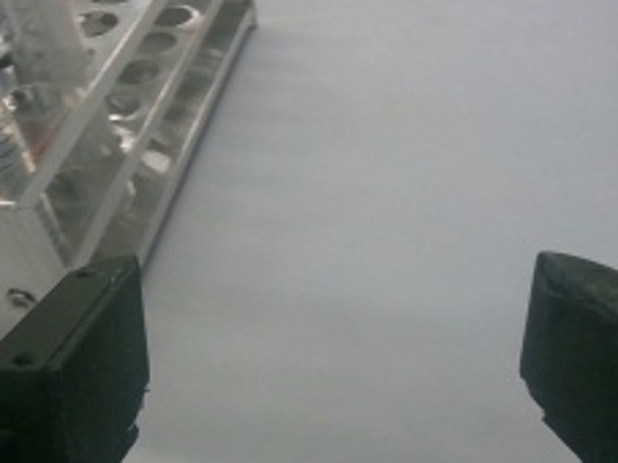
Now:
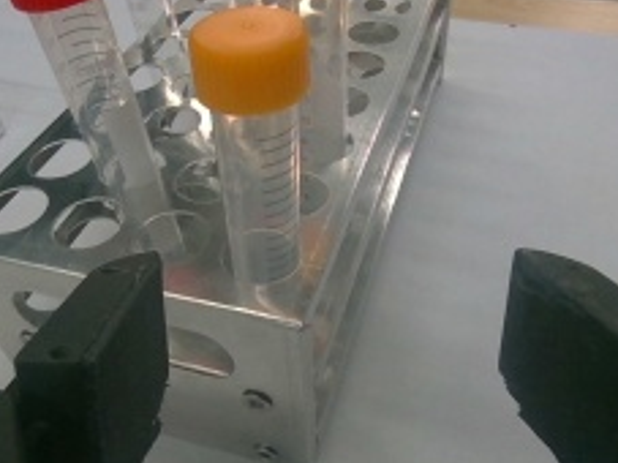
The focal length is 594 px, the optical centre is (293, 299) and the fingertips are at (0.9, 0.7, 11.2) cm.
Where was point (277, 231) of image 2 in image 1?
out of view
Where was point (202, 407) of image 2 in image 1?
out of view
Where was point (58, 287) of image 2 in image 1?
out of view
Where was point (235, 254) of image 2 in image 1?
out of view
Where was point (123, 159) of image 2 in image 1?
out of view
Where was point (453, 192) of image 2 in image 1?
[259, 121]
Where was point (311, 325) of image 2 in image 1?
[34, 207]
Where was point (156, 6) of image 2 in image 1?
out of view
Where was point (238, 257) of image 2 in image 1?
out of view
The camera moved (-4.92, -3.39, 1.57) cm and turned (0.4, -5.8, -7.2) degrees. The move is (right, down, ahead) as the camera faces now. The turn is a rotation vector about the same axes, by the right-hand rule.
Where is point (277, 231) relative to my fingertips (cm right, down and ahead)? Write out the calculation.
Match in image 1: out of view, so can't triangulate
Depth ≈ 12.6 cm
Right of the camera = (x − centre x) × depth ÷ focal length = (277 − 293) × 12.6 ÷ 594 = -0.3 cm
Down from the camera = (y − centre y) × depth ÷ focal length = (231 − 299) × 12.6 ÷ 594 = -1.4 cm
Offset = (right, down, depth) − fingertips = (-0.3, -1.4, 12.6) − (0.9, 0.7, 11.2) = (-1.2, -2.1, 1.4) cm
Would the fingertips close on that exact spot? no
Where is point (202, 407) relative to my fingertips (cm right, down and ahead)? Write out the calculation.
Match in image 1: out of view, so can't triangulate
Depth ≈ 17.1 cm
Right of the camera = (x − centre x) × depth ÷ focal length = (202 − 293) × 17.1 ÷ 594 = -2.6 cm
Down from the camera = (y − centre y) × depth ÷ focal length = (407 − 299) × 17.1 ÷ 594 = 3.1 cm
Offset = (right, down, depth) − fingertips = (-2.6, 3.1, 17.1) − (0.9, 0.7, 11.2) = (-3.5, 2.4, 5.9) cm
Would the fingertips close on that exact spot? no
